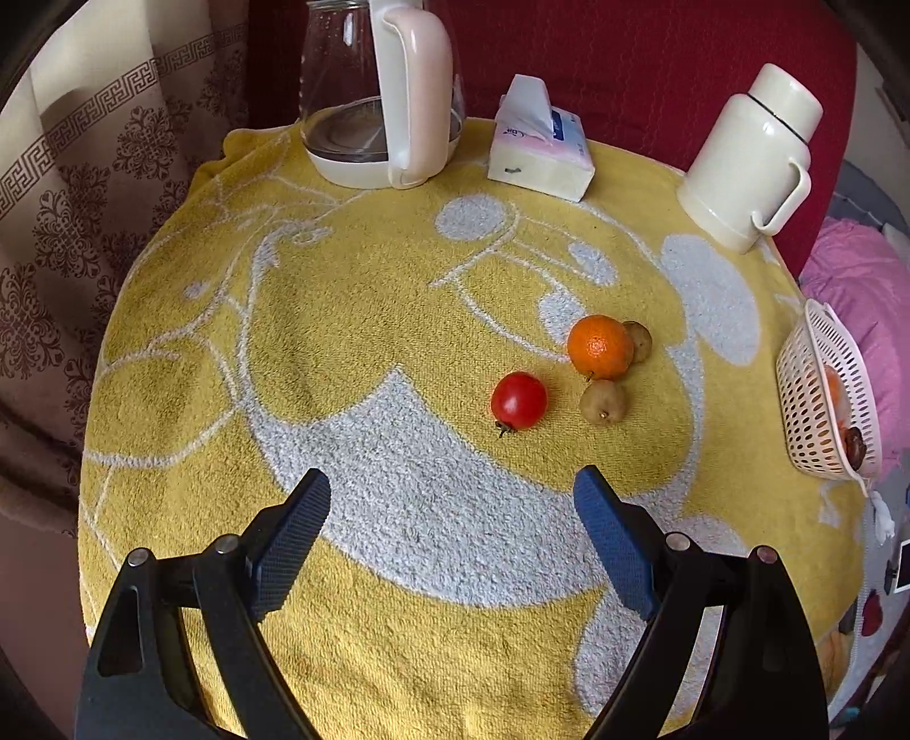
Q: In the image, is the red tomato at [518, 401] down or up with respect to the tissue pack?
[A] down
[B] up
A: [A] down
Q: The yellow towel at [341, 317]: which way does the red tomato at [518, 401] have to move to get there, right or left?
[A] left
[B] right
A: [A] left
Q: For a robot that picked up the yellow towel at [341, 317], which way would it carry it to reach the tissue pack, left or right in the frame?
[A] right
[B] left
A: [A] right
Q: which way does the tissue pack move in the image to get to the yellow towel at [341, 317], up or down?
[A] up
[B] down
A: [B] down
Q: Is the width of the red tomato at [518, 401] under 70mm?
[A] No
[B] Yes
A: [B] Yes
